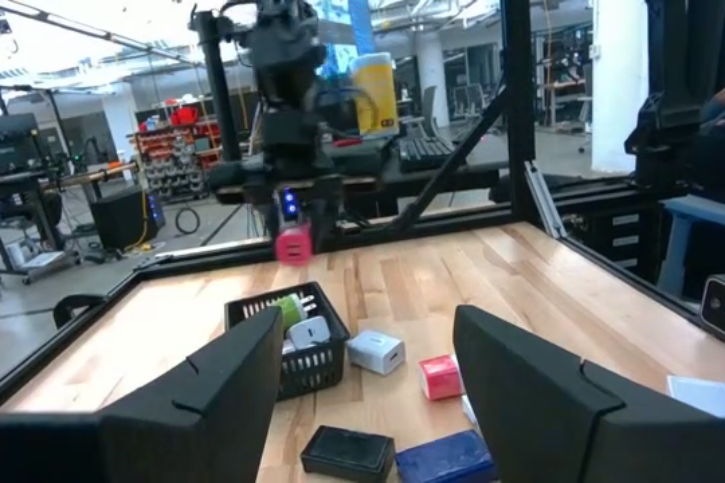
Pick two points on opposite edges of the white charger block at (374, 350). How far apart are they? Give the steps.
Physical span: about 3.7 cm
Opposite edges: (368, 370), (381, 334)
Span in the image = sqrt((381 - 368)^2 + (370 - 334)^2) = 38 px
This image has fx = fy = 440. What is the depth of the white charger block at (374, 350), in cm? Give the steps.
Depth = focal length * physical span / span in the image = 440 * 3.7 / 38 = 42.8 cm
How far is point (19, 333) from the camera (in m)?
2.484
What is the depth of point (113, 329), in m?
0.625
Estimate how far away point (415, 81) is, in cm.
404.5
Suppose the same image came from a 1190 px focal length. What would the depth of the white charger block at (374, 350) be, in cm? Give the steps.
Depth = focal length * physical span / span in the image = 1190 * 3.7 / 38 = 115.9 cm
